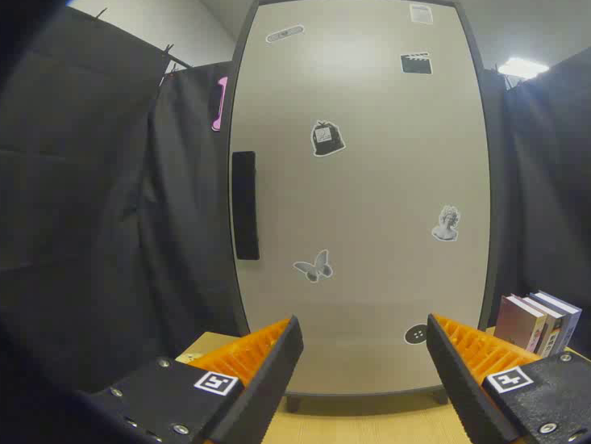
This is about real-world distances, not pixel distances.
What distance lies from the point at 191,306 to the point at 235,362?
3.316 feet

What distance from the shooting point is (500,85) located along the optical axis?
675 millimetres

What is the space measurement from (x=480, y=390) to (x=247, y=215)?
28.8 cm

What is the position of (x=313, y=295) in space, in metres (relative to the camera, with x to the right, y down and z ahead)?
(0.017, 0.099, 0.305)

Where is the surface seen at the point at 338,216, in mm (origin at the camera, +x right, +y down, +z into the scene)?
(47, -7, 289)

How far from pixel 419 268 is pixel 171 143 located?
1116 mm

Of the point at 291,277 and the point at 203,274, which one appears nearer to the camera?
the point at 291,277

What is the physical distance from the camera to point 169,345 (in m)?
0.936

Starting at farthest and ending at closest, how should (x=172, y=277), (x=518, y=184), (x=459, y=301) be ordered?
(x=172, y=277), (x=518, y=184), (x=459, y=301)

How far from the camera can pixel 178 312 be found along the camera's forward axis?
0.962 metres

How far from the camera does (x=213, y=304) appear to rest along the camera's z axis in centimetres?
98.4

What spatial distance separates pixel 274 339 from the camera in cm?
13.4

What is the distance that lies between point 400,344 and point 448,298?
0.308ft

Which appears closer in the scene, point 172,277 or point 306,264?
point 306,264

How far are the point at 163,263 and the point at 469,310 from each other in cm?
104.4

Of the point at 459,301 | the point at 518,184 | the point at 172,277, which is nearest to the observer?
the point at 459,301

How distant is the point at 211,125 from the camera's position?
1.039 m

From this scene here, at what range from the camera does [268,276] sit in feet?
1.032

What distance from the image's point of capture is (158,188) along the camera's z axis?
3.300ft

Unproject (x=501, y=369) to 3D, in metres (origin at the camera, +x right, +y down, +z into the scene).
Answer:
(0.074, 0.072, 0.065)

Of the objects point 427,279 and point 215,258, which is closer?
point 427,279

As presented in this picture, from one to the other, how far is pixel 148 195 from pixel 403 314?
1070mm

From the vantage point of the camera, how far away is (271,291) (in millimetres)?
316
